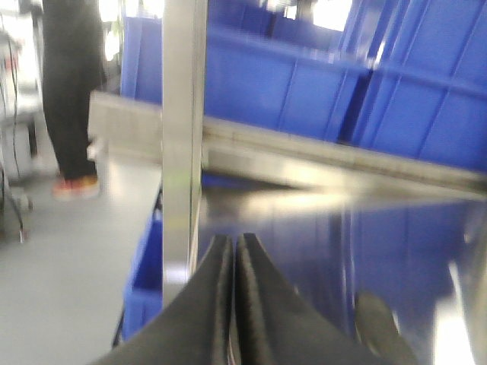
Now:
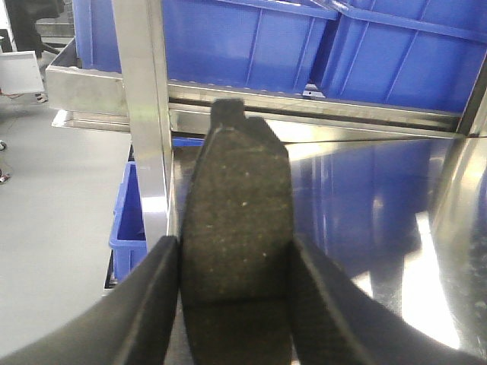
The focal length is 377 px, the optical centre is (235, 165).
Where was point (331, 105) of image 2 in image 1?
[363, 153]
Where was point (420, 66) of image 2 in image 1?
[453, 124]
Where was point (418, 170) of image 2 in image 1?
[460, 220]
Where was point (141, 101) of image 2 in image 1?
[177, 131]
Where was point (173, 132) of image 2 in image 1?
[203, 170]
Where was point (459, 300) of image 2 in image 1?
out of view
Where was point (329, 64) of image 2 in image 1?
[360, 117]
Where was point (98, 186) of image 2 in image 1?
[115, 246]
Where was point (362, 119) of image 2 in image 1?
[395, 172]
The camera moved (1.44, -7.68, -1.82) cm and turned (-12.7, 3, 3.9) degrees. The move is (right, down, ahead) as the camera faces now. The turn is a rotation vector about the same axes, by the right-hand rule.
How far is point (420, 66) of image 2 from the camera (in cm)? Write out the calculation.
Match in image 1: (453, 124)
Lens distortion: small
With the camera's turn undone = (453, 124) rotated by (12.7, -3, -3.9) degrees = (432, 24)
Disparity in y = 24 - 66 = -42 px
Pixels from centre = 24 - 165 = -141 px
Depth = (focal length * move down - pixels from centre * move ahead) / disparity = (377 * (-7.68) - (-141) * (-1.82)) / (-42) = (-2895.36 - 256.62) / (-42) = -3151.98 / (-42) = 75.0 cm
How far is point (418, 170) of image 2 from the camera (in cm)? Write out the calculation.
Match in image 1: (460, 220)
Lens distortion: small
With the camera's turn undone = (460, 220) rotated by (12.7, -3, -3.9) degrees = (434, 121)
Disparity in y = 121 - 170 = -49 px
Pixels from centre = 121 - 165 = -44 px
Depth = (focal length * move down - pixels from centre * move ahead) / disparity = (377 * (-7.68) - (-44) * (-1.82)) / (-49) = (-2895.36 - 80.08) / (-49) = -2975.44 / (-49) = 60.7 cm
